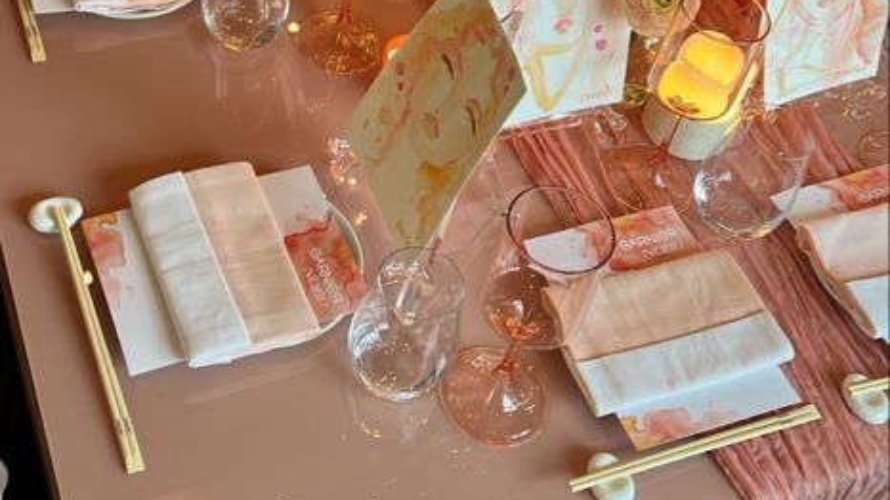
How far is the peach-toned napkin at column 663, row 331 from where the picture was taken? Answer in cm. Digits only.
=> 107.7
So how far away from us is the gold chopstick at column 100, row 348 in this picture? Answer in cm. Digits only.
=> 100.4
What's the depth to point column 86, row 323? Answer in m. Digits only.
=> 1.018
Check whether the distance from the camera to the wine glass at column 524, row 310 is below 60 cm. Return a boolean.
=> False
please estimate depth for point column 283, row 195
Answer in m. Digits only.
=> 1.101
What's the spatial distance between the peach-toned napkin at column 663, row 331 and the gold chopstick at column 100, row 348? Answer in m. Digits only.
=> 0.351
